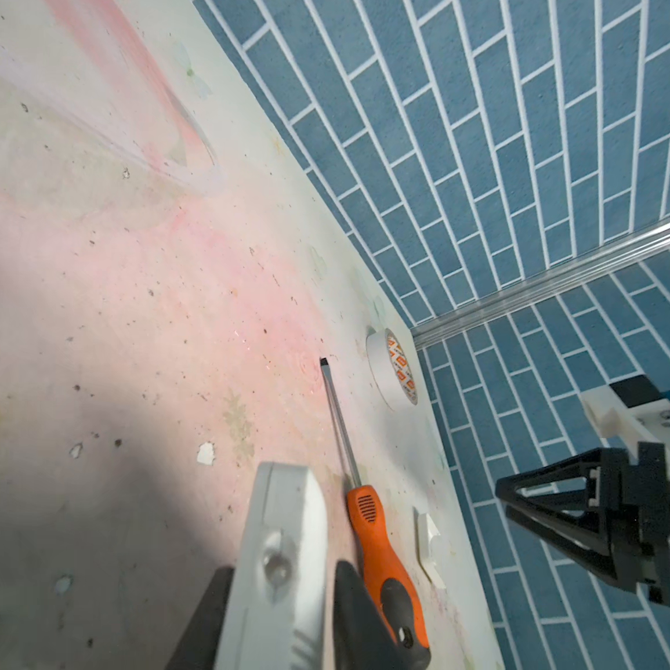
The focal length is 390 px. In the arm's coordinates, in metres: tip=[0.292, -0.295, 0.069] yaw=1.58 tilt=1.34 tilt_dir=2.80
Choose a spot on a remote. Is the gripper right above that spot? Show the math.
Remote: pixel (283, 517)
Going straight down, the gripper lands at: (112, 608)
Error right in the picture ~ -0.016 m, ignoring height (the point only appears right of the landing spot because of the viewpoint)
Error up in the picture ~ 0.007 m
Picture right, in the arm's axes = (cos(yaw), sin(yaw)) = (cos(1.58), sin(1.58)) = (-0.009, 1.000)
Picture up, in the arm's axes = (-sin(yaw), cos(yaw)) = (-1.000, -0.009)
Move = error right * picture right + error up * picture up = -0.016 * (-0.009, 1.000) + 0.007 * (-1.000, -0.009) = (-0.007, -0.016) m
Target = tip + move = (0.292, -0.295) + (-0.007, -0.016) = (0.285, -0.311) m
Distance to move = sqrt((-0.007)**2 + (-0.016)**2) = 0.017 m
Lined up (within 0.02 m)? 0.017 < 0.02, so yes
